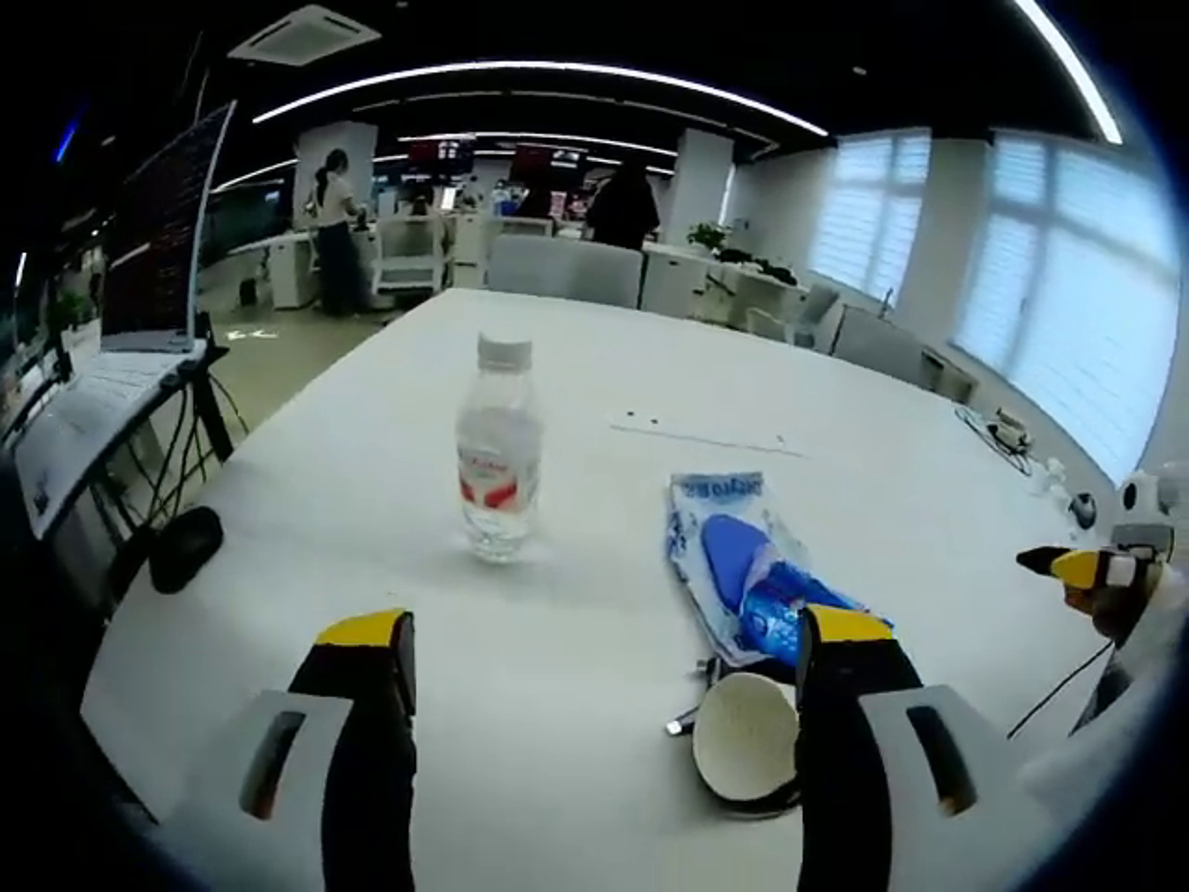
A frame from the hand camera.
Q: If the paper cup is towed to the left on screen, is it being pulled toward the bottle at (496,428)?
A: yes
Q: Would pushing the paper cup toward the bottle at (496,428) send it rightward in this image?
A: no
